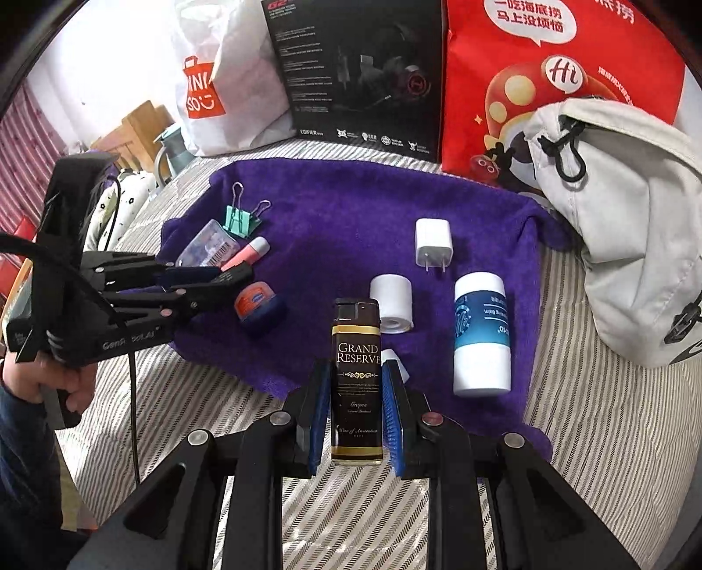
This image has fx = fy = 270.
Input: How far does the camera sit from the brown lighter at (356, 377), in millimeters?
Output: 115 millimeters.
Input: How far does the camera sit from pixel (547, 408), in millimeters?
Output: 146 millimeters.
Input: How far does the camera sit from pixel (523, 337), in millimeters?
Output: 143 millimeters.
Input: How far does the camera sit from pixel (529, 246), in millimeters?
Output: 174 millimeters.
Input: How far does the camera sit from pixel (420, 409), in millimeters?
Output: 86 millimeters.
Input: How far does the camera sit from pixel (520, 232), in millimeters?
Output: 189 millimeters.
